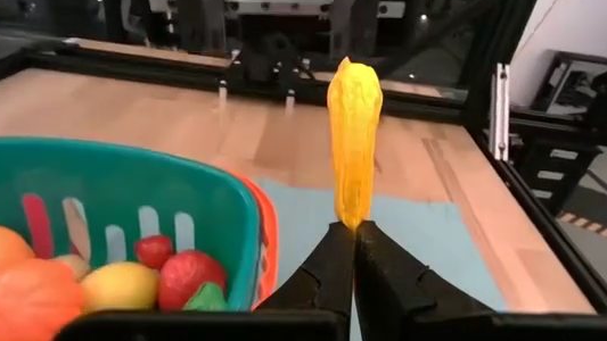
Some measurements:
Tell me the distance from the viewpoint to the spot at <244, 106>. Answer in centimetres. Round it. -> I'd say 59 centimetres.
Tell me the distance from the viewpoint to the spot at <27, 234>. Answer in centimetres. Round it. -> I'd say 27 centimetres.
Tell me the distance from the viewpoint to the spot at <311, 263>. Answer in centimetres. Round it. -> I'd say 8 centimetres.
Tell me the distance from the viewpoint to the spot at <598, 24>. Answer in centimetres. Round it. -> I'd say 316 centimetres.
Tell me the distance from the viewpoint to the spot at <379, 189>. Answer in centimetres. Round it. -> I'd say 43 centimetres.
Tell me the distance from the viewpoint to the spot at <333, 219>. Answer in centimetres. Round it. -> I'd say 37 centimetres.
